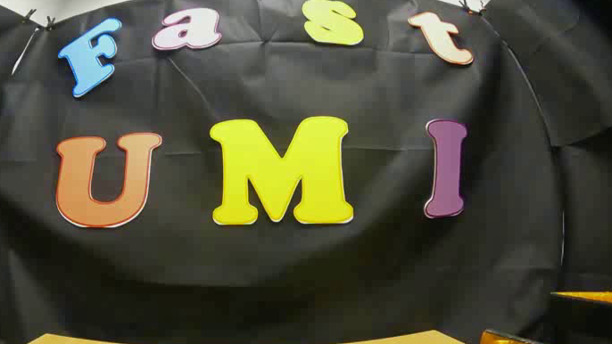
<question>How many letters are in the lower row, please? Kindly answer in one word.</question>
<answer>Three</answer>
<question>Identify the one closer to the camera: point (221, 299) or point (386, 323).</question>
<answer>point (221, 299)</answer>
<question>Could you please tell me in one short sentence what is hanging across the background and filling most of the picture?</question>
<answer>It is a black cloth.</answer>
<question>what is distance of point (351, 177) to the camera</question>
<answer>0.767 m</answer>
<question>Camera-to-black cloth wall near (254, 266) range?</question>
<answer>0.657 m</answer>
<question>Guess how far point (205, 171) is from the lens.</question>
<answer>0.689 m</answer>
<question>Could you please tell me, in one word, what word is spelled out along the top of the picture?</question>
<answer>Fast</answer>
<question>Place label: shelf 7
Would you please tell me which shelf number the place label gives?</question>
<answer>Shelf 7</answer>
